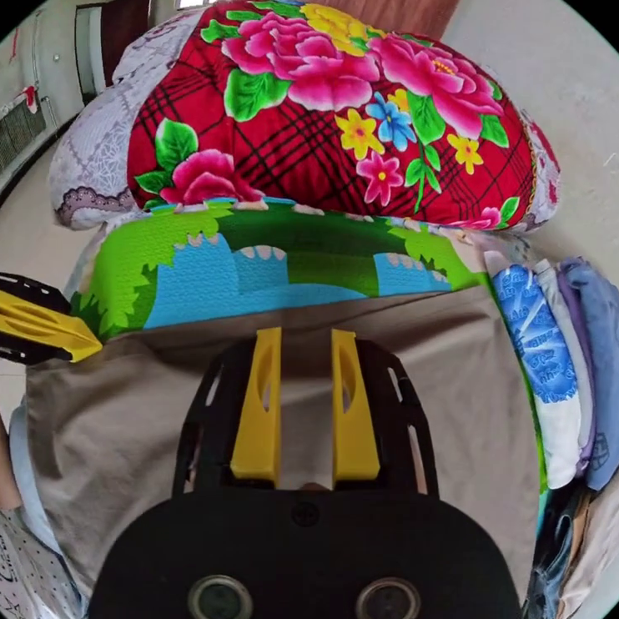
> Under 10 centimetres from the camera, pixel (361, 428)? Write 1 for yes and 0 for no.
1
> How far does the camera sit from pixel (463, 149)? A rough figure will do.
32 centimetres
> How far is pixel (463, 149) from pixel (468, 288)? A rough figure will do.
26 centimetres
